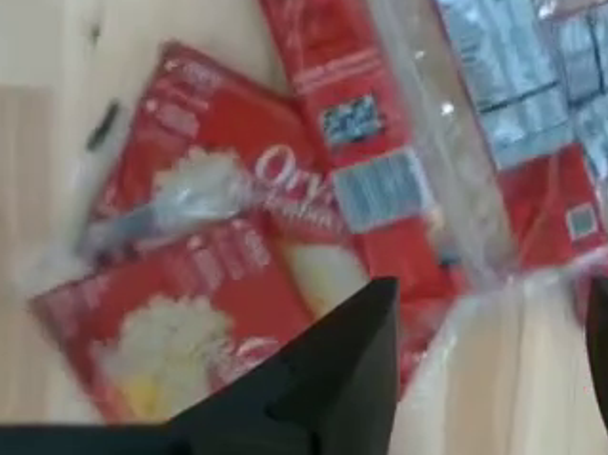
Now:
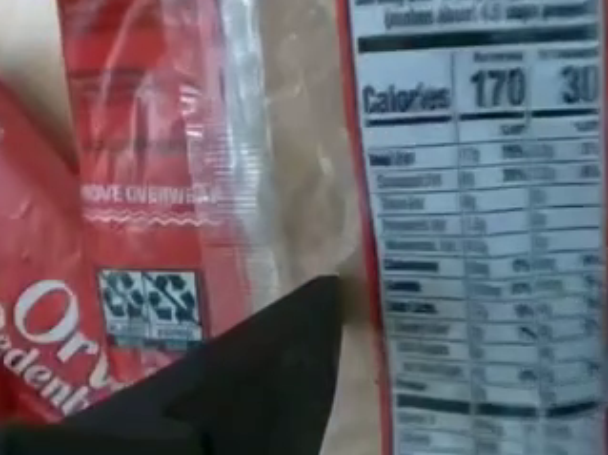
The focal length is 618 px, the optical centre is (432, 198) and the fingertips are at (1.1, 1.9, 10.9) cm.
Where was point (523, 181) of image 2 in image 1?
out of view
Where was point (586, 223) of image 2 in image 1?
[528, 11]
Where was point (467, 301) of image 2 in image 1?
[496, 54]
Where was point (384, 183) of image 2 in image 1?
[450, 16]
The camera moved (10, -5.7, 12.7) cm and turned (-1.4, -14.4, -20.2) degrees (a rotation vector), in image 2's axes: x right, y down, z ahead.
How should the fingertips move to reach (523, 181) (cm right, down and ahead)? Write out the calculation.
Match in image 1: out of view, so can't triangulate
Depth by eye ~ 9.7 cm
Right of the camera = (x - centre x) * depth / focal length = (523 - 432) * 9.7 / 618 = 1.4 cm
Down from the camera = (y - centre y) * depth / focal length = (181 - 198) * 9.7 / 618 = -0.3 cm
From the fingertips = (right, down, depth) - fingertips = (1.4, -0.3, 9.7) - (1.1, 1.9, 10.9) = (0.3, -2.2, -1.2) cm
Between the fingers? no
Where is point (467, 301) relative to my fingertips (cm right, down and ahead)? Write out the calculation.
Match in image 1: (496, 54)
Lens distortion: small
With the camera's turn undone = (496, 54) rotated by (1.4, 14.4, 20.2) degrees = (712, 89)
Parallax in x = 712 - 467 = 245 px
Pixels from centre = 712 - 432 = 280 px
Depth = (focal length * move right - pixels from centre * move ahead) / parallax = (618 * 10 - 280 * 12.7) / 245 = (6180 - 3556) / 245 = 2624 / 245 = 10.7 cm
Right of the camera = (x - centre x) * depth / focal length = (467 - 432) * 10.7 / 618 = 0.6 cm
Down from the camera = (y - centre y) * depth / focal length = (301 - 198) * 10.7 / 618 = 1.8 cm
From the fingertips = (right, down, depth) - fingertips = (0.6, 1.8, 10.7) - (1.1, 1.9, 10.9) = (-0.5, -0.1, -0.2) cm
Between the fingers? yes
